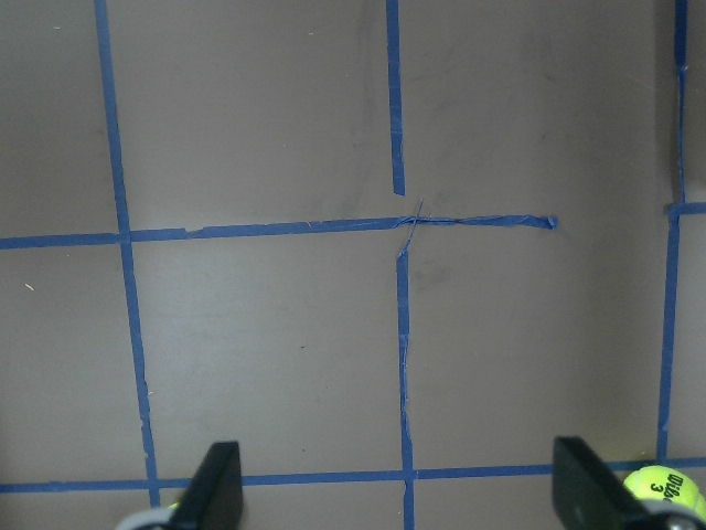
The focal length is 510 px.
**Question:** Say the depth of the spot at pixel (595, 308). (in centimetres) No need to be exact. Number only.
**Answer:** 45

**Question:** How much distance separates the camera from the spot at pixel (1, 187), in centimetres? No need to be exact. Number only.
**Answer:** 44

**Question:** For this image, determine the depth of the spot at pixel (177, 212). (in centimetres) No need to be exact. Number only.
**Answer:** 44

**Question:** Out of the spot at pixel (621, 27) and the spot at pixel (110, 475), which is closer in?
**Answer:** spot at pixel (621, 27)

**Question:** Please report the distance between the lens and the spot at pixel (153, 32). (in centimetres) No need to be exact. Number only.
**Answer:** 42

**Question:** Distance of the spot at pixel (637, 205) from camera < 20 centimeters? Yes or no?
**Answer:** No

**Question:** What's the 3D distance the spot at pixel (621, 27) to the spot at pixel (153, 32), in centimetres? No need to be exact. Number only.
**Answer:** 38

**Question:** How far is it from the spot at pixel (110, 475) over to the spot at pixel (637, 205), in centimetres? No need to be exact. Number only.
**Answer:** 54

